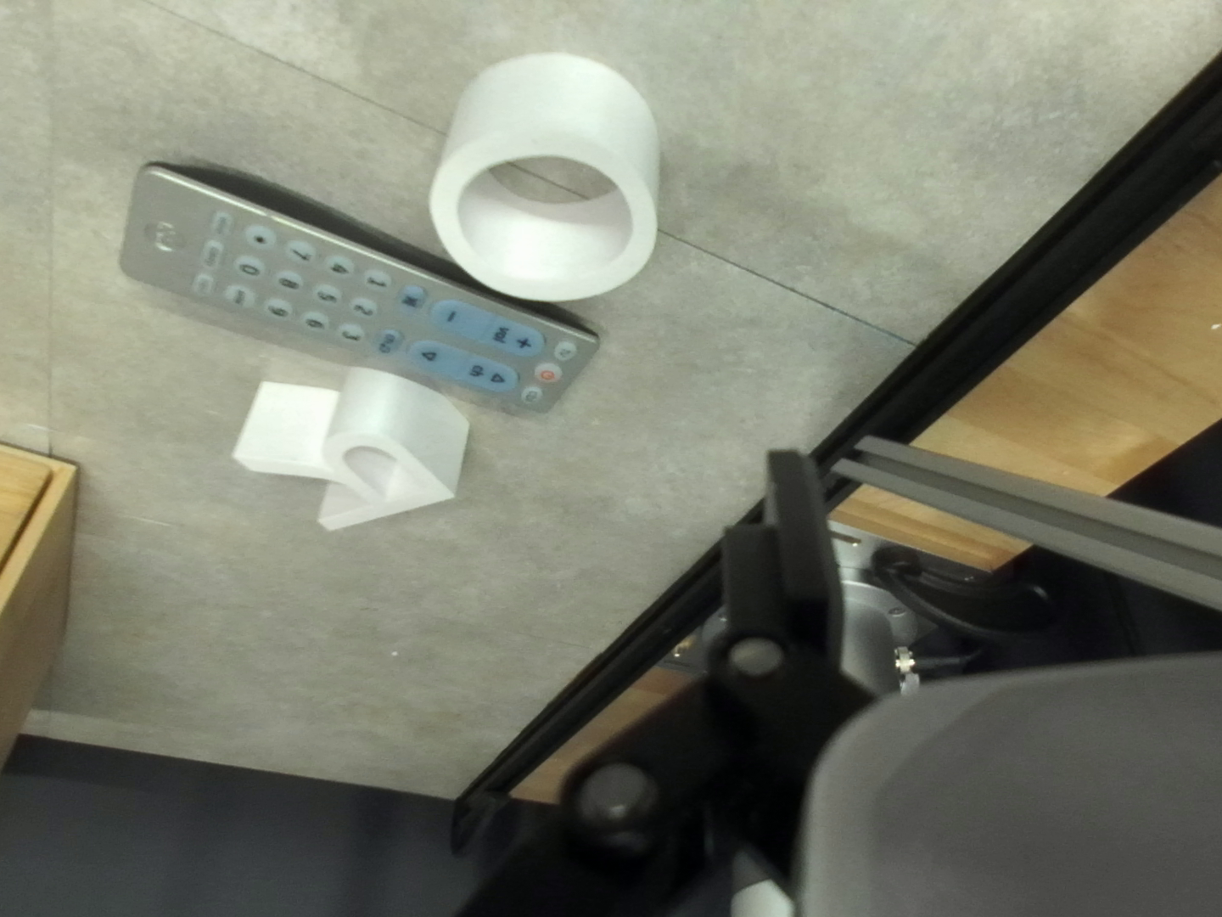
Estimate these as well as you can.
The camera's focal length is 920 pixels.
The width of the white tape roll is six centimetres.
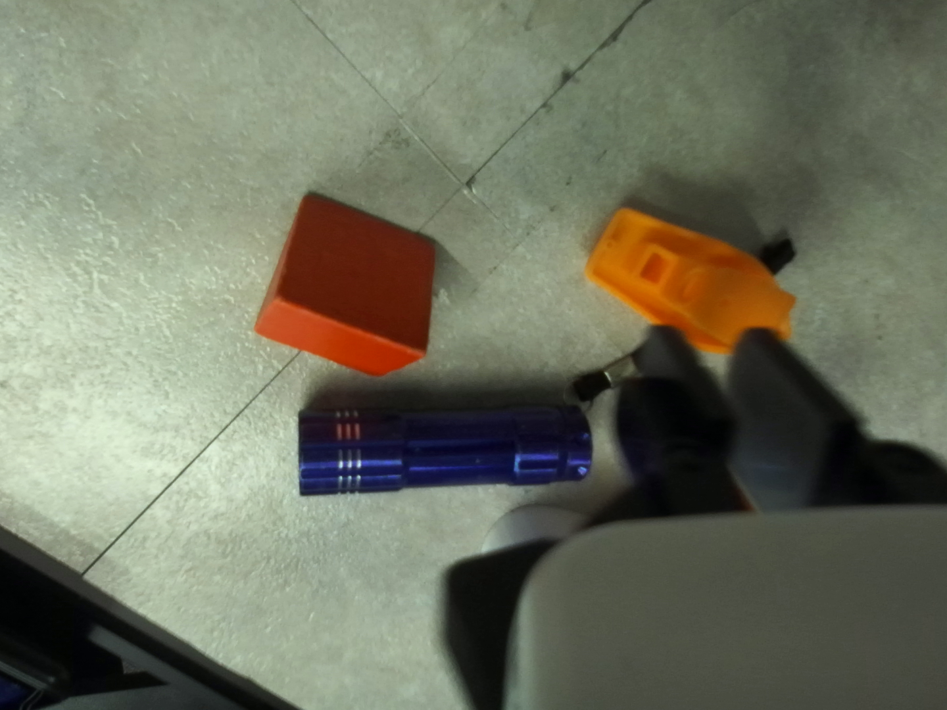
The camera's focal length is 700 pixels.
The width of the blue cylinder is two centimetres.
